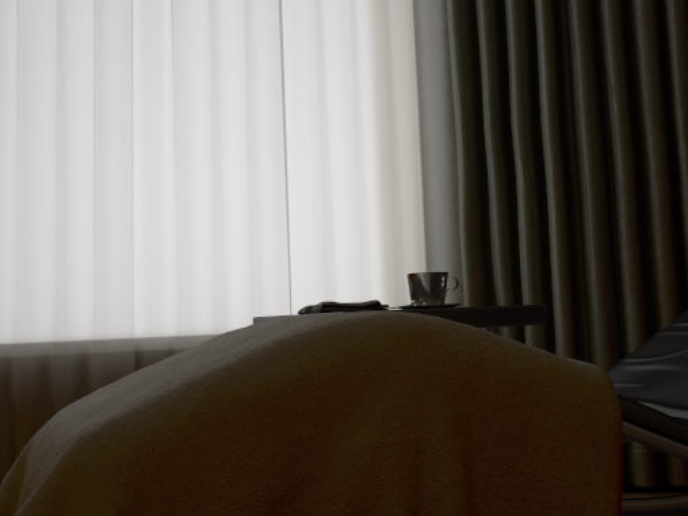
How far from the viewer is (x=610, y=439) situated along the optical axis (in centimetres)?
176

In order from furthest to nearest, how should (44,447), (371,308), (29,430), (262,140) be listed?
(262,140), (29,430), (371,308), (44,447)

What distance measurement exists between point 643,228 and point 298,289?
102cm

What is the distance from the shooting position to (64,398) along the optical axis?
10.9 feet

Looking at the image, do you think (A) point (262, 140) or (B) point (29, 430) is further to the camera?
(A) point (262, 140)

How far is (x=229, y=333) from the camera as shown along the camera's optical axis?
6.99ft

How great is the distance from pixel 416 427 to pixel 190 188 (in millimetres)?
1940

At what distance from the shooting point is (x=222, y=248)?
349 centimetres

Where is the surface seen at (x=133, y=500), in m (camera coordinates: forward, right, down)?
(1.57, -0.27, 0.31)

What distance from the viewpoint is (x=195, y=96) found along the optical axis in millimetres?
3517

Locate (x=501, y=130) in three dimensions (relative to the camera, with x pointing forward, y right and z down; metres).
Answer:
(3.57, 0.47, -0.38)

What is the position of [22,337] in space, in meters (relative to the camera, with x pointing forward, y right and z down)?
(3.32, -0.88, 0.21)

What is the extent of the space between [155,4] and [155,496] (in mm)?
2197

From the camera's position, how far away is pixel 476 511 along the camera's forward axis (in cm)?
169

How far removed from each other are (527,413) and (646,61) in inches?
74.7

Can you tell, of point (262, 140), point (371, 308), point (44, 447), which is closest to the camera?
point (44, 447)

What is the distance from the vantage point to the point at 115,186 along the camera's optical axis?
3423 mm

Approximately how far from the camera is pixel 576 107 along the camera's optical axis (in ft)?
11.3

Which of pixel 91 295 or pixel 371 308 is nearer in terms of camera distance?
pixel 371 308

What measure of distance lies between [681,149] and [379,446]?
198cm

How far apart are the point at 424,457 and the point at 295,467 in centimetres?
18

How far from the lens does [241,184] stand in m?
3.55
